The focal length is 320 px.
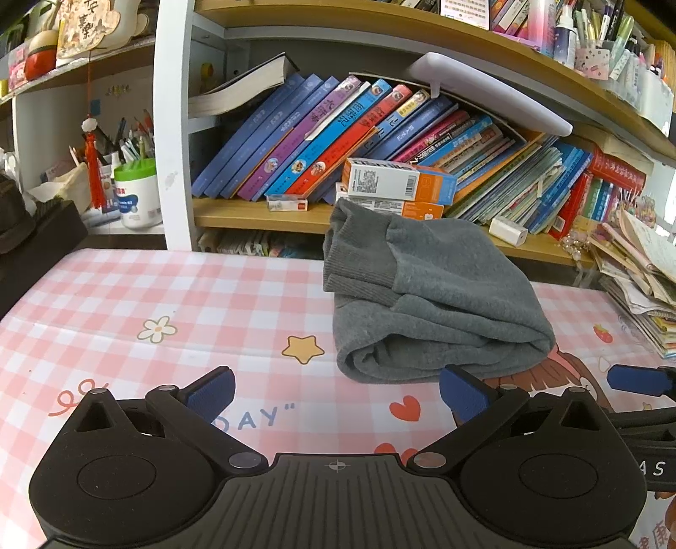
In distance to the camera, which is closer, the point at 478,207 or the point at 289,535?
the point at 289,535

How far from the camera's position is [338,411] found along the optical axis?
217 mm

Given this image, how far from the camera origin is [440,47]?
1.110 feet

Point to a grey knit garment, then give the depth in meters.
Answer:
(430, 304), 0.222 meters

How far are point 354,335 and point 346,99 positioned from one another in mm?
319

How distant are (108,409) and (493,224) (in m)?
0.485

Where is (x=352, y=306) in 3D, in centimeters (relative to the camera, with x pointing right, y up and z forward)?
(1.0, -1.1, 23.2)

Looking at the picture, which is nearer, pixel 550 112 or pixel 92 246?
pixel 550 112

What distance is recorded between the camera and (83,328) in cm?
24.1

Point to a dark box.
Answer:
[38,240]

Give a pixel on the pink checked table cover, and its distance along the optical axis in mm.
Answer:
(169,296), 302 mm

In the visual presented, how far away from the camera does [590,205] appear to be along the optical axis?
1.632 ft

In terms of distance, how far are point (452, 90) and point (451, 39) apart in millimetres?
75

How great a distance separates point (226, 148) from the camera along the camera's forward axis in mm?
393

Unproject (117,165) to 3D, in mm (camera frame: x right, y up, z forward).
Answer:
(-410, 235, 446)

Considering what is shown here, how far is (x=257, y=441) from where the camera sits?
188 mm

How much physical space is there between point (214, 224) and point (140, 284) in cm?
12.6

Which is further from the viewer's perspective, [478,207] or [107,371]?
[478,207]

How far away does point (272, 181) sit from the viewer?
42.1cm

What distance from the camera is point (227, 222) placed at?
1.270ft
